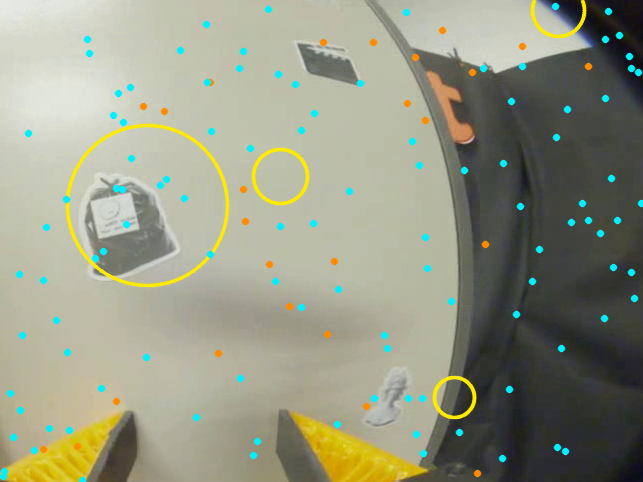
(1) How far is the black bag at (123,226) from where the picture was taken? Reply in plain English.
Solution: Depth: 13.2 cm.
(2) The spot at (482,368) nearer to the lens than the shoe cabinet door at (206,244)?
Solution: No.
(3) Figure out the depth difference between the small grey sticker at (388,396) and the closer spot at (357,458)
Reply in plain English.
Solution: 10.3 cm.
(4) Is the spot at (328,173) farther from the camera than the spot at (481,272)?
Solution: No.
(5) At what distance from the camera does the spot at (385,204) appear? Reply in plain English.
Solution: 21.4 cm from the camera.
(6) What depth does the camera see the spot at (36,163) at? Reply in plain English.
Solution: The camera is 11.2 cm from the spot at (36,163).
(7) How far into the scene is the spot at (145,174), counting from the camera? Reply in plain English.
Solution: About 14.0 cm from the camera.
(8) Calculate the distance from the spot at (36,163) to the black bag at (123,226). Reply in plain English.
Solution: approx 6.1 cm
